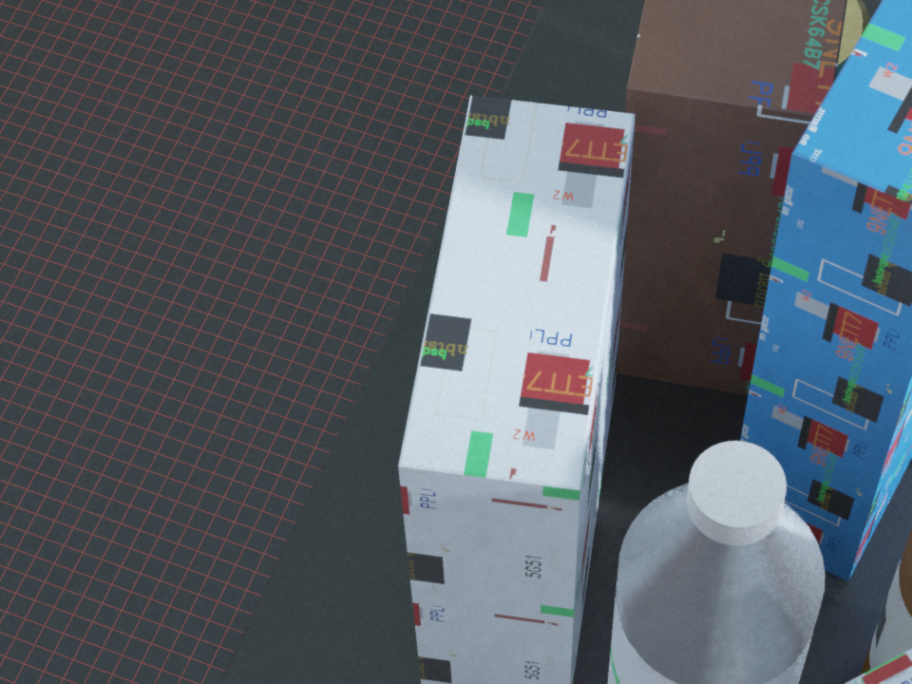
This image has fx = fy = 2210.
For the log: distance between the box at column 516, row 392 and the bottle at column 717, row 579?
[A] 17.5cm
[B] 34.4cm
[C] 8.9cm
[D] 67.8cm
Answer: C
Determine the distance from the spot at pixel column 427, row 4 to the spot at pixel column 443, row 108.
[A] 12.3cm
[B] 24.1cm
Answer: A
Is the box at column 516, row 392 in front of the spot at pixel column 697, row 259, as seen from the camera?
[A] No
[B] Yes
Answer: B
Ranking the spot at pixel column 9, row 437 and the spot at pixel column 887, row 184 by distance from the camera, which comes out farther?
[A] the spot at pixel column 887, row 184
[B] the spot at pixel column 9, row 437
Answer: B
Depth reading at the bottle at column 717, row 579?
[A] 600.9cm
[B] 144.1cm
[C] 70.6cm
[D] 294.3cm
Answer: C
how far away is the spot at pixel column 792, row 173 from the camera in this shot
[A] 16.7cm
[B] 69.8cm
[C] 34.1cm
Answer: B
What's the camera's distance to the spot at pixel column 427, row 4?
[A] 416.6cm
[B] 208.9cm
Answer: B
